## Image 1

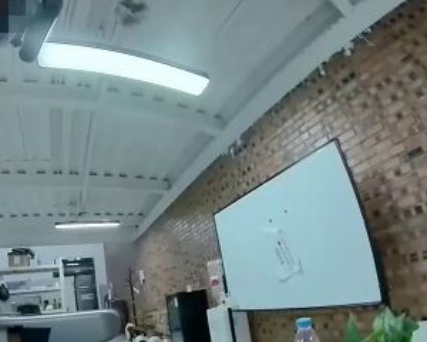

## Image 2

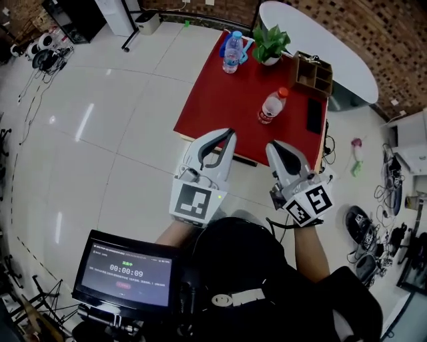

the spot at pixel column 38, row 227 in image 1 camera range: 3.7 metres.
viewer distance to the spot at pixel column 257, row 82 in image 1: 2.4 metres.
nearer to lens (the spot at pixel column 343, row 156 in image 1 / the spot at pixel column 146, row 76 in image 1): The spot at pixel column 343, row 156 in image 1.
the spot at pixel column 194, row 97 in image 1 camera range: 2.4 metres.
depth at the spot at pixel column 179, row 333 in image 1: 2.0 metres.
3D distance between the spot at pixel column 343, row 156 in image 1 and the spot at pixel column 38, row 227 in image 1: 5.2 metres.
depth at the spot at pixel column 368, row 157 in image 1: 1.3 metres.
